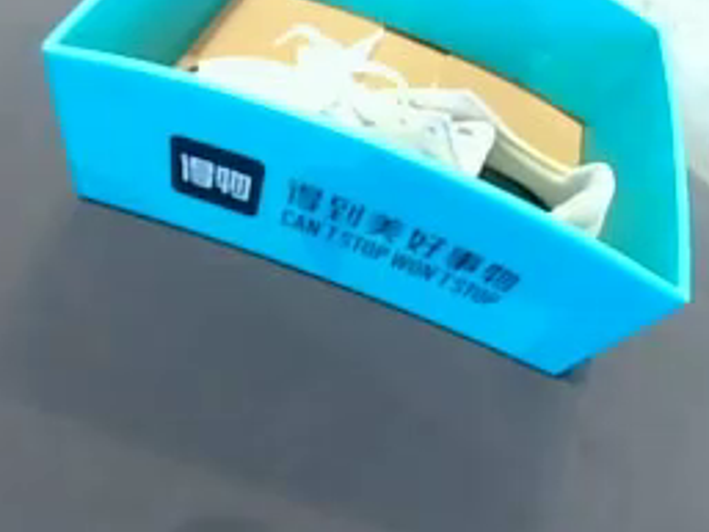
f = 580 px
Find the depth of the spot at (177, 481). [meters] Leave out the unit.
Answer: 0.31
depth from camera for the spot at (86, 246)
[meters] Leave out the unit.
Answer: 0.36
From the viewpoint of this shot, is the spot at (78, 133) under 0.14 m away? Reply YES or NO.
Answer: NO
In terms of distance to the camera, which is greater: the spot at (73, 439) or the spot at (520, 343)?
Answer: spot at (520, 343)
